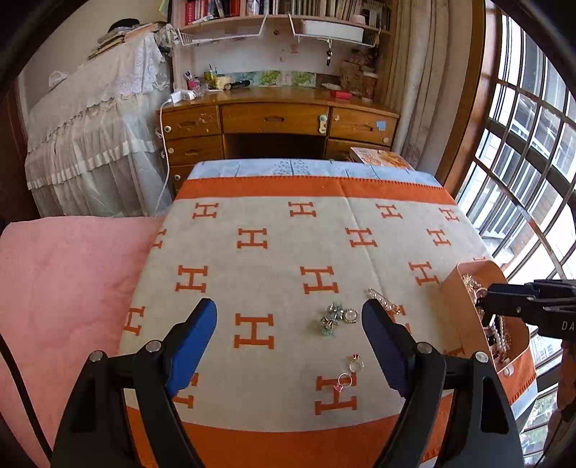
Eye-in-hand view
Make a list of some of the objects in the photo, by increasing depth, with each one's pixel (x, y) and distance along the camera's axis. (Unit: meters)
ring: [356, 365]; 0.212 m
ring: [350, 316]; 0.254 m
wooden desk: [282, 121]; 0.889 m
red box: [341, 94]; 0.892 m

